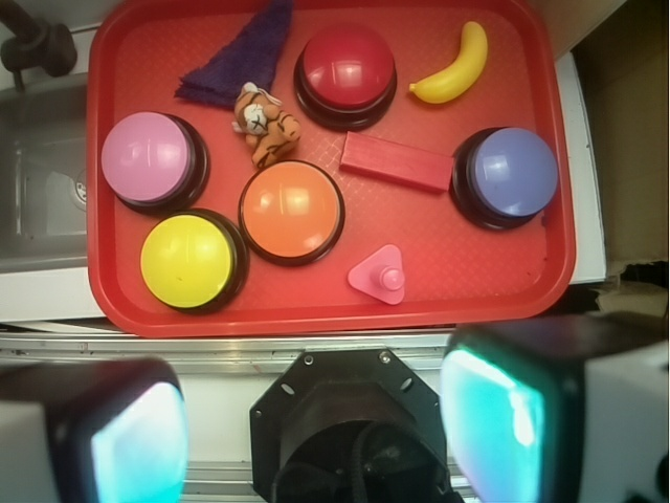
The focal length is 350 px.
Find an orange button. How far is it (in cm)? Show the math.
Location: (293, 209)
Edges: (240, 213), (340, 213)
Size in pixels = 340 − 240 = 100 px
Real size ≈ 7.8 cm
Depth = focal length × real size / size in pixels = 350 × 7.8 / 100 = 27.3 cm
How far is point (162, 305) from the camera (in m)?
0.297
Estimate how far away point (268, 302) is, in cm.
29.6
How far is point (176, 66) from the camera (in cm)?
30.0
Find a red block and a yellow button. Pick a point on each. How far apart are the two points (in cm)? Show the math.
Red block: at (395, 161), depth ≈ 28.6 cm
Yellow button: at (190, 262), depth ≈ 26.7 cm
Gap across the image ≈ 18.3 cm
Depth gap = 28.6 − 26.7 = 1.9 cm
Distance = √(gap across the image² + depth gap²) = √(18.3² + 1.9²) = 18.4 cm
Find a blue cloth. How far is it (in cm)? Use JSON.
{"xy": [244, 51], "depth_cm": 28.9}
